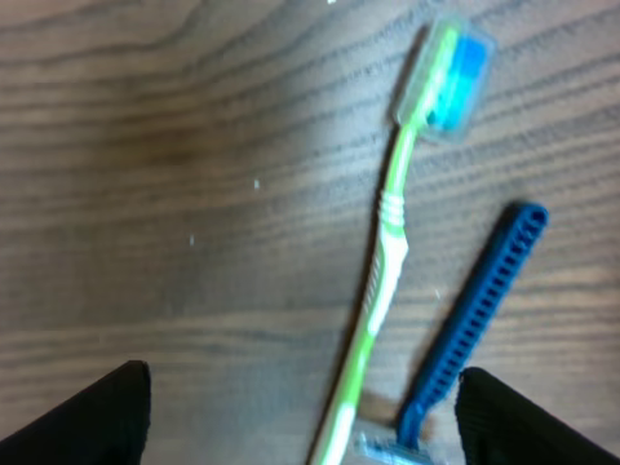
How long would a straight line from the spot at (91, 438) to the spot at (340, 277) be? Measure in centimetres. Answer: 10.5 centimeters.
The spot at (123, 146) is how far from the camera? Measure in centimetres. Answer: 14.7 centimeters.
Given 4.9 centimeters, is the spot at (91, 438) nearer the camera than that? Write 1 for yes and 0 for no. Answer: 0
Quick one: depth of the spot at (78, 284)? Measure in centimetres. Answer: 15.8 centimeters.
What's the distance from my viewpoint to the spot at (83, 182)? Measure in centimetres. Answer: 14.9 centimeters.
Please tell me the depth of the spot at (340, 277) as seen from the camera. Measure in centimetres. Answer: 16.1 centimeters.
